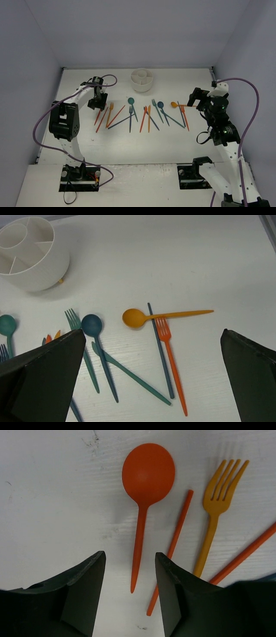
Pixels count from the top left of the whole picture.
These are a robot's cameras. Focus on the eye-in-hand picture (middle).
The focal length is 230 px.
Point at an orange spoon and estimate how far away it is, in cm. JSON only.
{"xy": [136, 318], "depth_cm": 44.8}
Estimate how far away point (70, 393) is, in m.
0.126
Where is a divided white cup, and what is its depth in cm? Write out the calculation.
Position in the image: (22, 274)
Endpoints: (10, 282), (51, 224)
Span in the image = √((51 − 10)² + (282 − 224)²) = 71 px
Actual span ≈ 14.4 cm
Depth = focal length × actual span ÷ span in the image = 230 × 14.4 ÷ 71 = 46.6 cm
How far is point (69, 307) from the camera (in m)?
0.492
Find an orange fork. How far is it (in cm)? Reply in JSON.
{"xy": [170, 355], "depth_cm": 41.1}
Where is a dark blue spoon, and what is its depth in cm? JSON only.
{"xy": [91, 324], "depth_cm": 45.1}
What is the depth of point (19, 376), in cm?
8.0
